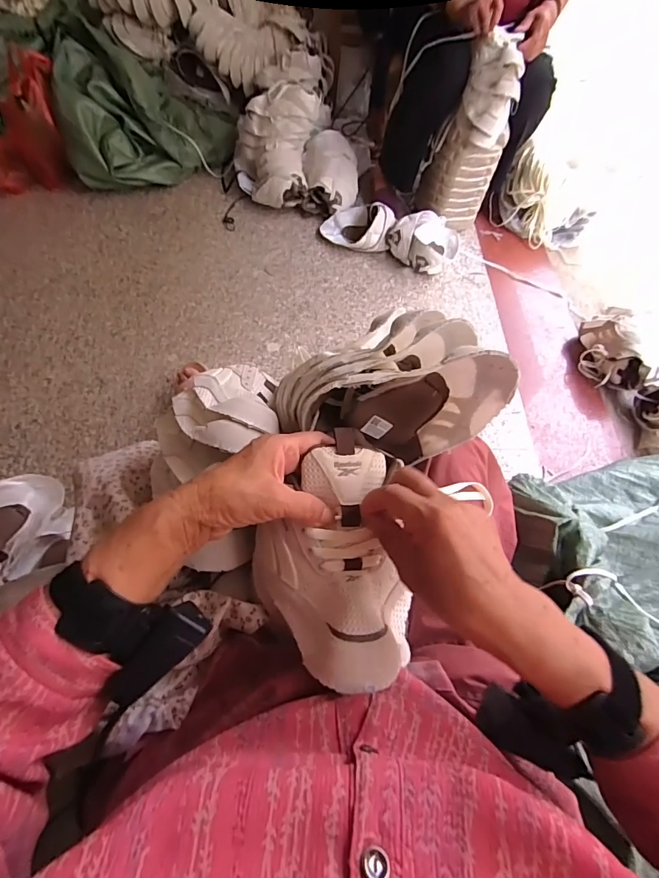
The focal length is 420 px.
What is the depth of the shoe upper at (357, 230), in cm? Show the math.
Opposite edges: (319, 227), (393, 227)
Real size: about 22.7 cm
Apparent size = 393 - 319 = 74 px
Distance from the camera = focal length * real size / apparent size = 420 * 22.7 / 74 = 128.8 cm
